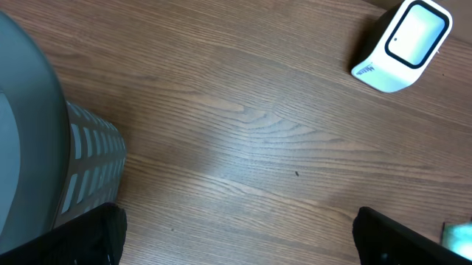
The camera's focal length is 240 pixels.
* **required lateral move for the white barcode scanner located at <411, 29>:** right
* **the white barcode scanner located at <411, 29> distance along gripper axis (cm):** 31.9
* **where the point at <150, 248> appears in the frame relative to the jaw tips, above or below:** below
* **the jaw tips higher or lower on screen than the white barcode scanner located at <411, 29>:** lower
